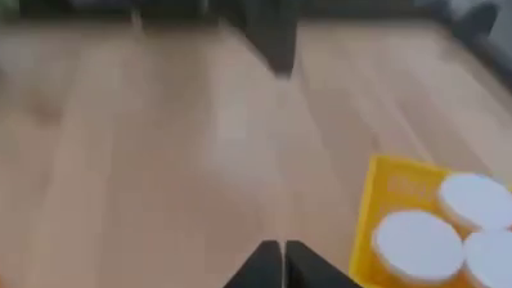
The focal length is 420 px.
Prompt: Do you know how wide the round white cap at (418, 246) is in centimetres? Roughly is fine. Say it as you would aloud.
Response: Five centimetres

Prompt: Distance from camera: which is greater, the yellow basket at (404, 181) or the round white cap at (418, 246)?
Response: The yellow basket

